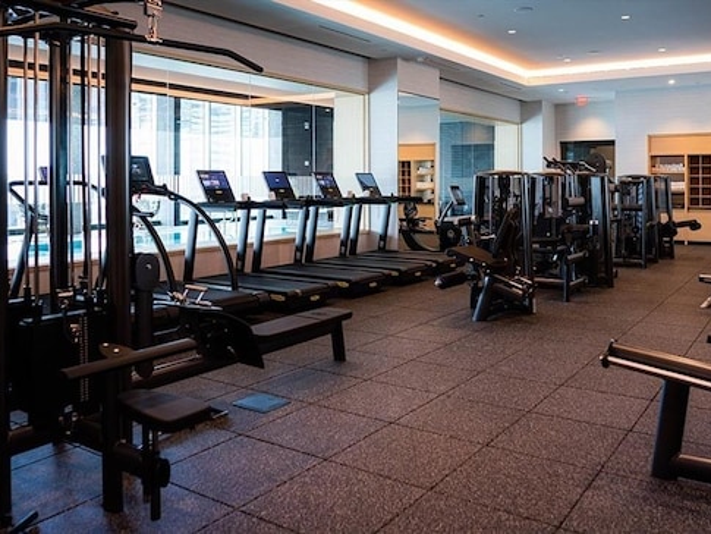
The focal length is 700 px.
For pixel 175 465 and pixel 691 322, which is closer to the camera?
pixel 175 465

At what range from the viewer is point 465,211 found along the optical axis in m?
13.6

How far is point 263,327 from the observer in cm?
441

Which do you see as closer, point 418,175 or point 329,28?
point 329,28

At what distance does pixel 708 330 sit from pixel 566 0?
4.36 m

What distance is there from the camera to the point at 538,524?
2.48 meters

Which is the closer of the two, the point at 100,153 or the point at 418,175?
the point at 100,153

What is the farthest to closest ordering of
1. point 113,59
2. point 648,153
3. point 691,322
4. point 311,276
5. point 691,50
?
point 648,153
point 691,50
point 311,276
point 691,322
point 113,59

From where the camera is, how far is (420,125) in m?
12.1

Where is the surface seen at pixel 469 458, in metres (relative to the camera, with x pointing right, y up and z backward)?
(0.51, -0.86, -3.10)

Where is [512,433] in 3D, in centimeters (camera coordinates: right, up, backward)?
(77, -82, -340)

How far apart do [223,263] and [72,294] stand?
5.14 meters

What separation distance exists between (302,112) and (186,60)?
2290mm

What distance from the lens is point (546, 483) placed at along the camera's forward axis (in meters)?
2.82

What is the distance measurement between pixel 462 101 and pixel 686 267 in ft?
16.9

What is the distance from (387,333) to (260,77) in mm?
4509

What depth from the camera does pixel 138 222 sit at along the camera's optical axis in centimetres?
701

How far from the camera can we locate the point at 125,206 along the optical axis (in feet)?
9.30

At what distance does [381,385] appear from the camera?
14.0 feet

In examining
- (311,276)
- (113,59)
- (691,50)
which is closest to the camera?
(113,59)

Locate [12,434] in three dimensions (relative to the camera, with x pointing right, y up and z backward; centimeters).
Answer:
(-128, -63, -265)

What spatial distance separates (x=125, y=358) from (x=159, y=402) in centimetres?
20

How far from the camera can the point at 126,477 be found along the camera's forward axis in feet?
9.75
